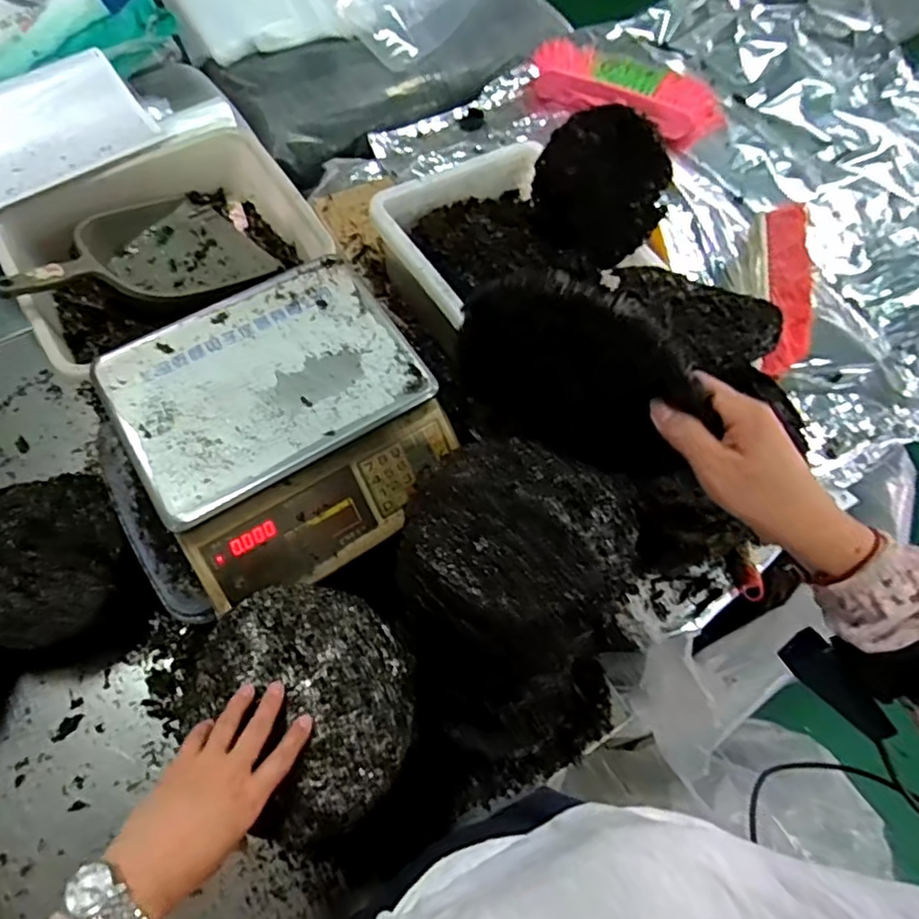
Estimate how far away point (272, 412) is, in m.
0.648
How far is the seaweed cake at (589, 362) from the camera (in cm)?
44.5
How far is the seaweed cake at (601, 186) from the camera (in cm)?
76.7
